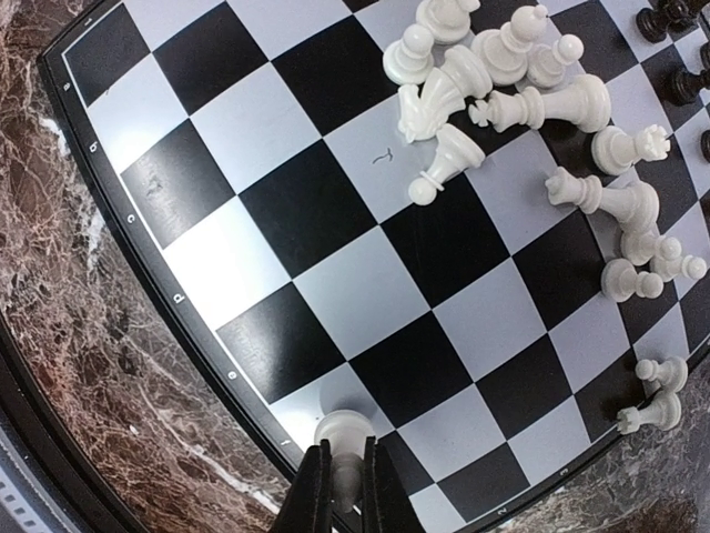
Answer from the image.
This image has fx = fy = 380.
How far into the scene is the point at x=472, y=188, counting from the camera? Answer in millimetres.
roughly 113 mm

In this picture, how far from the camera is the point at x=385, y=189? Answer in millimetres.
roughly 113 mm

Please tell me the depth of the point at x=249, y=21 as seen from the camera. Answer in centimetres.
roughly 10.6 cm

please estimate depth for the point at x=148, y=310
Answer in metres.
roughly 0.136 m

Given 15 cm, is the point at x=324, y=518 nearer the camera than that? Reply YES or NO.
YES

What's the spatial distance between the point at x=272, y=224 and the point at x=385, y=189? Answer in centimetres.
roughly 3.6 cm

